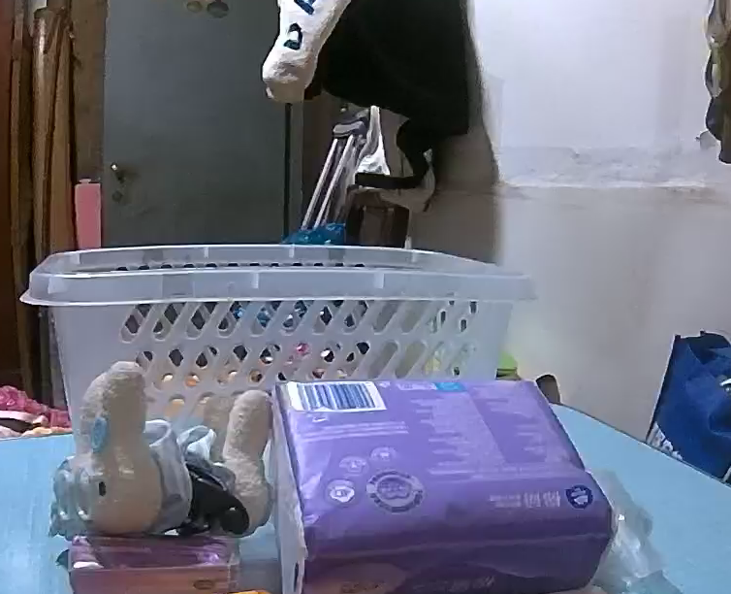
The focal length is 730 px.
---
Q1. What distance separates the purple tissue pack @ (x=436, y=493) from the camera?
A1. about 24.6 centimetres

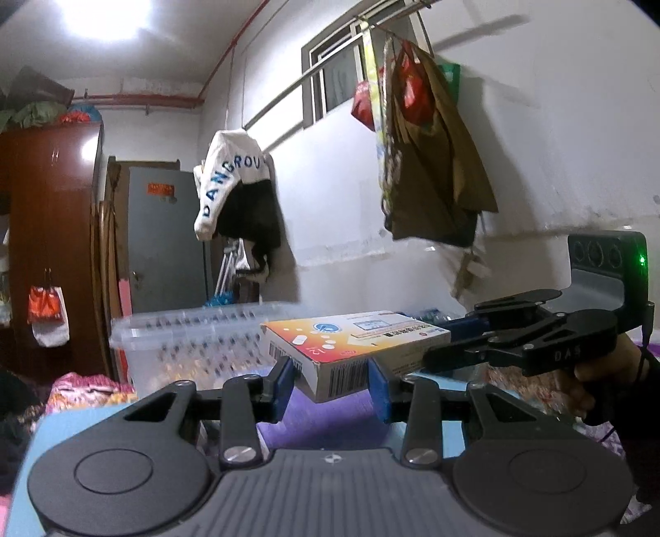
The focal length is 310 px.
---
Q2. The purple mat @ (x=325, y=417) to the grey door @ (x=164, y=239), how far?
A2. about 280.1 centimetres

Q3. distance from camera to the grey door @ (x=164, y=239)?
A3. about 251.0 centimetres

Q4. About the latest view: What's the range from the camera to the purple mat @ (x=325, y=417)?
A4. about 22.6 centimetres

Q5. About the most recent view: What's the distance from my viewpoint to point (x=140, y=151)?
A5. about 246.2 centimetres

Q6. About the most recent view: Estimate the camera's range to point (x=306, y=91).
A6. about 138.5 centimetres

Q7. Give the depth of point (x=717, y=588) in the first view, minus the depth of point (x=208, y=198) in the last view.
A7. -100.7 centimetres

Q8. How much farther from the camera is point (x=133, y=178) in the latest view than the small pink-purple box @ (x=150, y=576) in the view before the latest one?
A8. 202.8 centimetres

